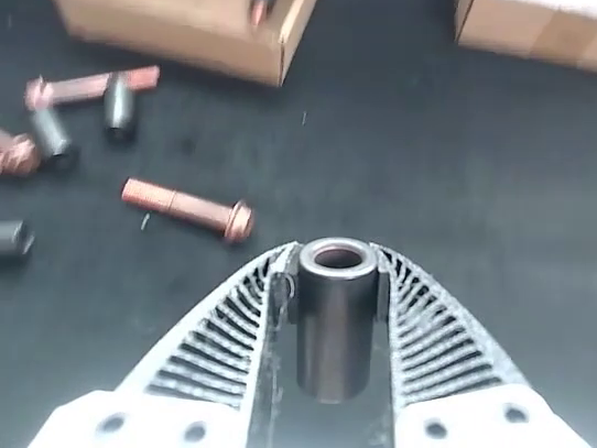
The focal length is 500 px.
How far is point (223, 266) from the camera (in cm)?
29.0
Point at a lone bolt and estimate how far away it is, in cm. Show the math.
Pixel: (188, 208)
Opposite edges: (121, 196), (253, 225)
Size in the image = √((253 − 121)² + (225 − 196)²) = 135 px
Actual size ≈ 8.0 cm
Distance from the camera = focal length × actual size ÷ size in the image = 500 × 8.0 ÷ 135 = 29.6 cm
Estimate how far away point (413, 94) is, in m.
0.389
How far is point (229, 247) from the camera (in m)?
0.298
